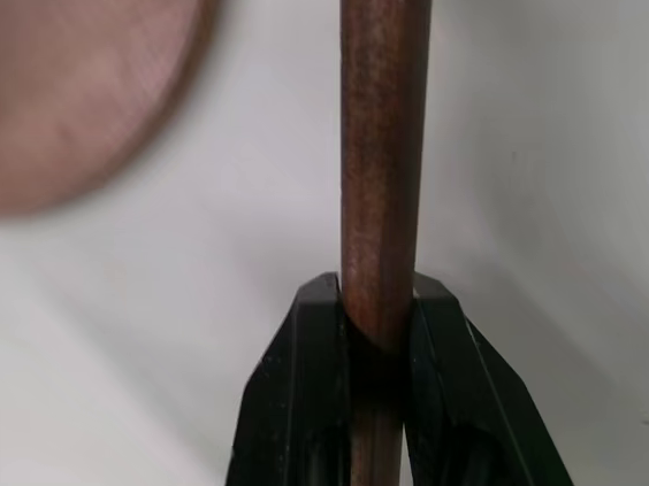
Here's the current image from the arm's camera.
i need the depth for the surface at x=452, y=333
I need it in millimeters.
Its depth is about 71 mm.
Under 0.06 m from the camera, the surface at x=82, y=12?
Nope
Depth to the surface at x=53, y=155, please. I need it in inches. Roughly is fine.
I'd estimate 5 in.
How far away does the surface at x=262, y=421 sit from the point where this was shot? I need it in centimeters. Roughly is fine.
The surface at x=262, y=421 sits about 6 cm away.
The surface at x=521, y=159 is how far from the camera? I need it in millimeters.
Close to 105 mm.
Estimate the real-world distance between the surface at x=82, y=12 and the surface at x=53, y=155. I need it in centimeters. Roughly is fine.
About 4 cm.
